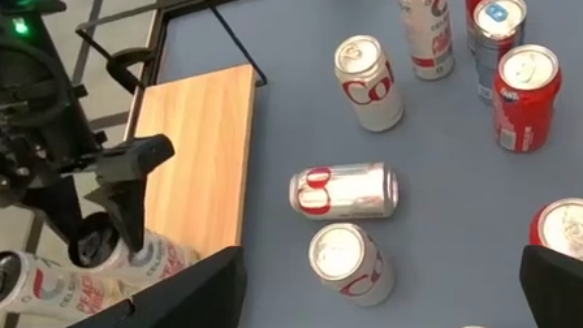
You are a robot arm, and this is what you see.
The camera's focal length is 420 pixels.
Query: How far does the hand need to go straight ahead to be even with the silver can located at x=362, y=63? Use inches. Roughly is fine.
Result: Approx. 16 inches
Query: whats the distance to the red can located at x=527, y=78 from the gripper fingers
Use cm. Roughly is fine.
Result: Approx. 38 centimeters
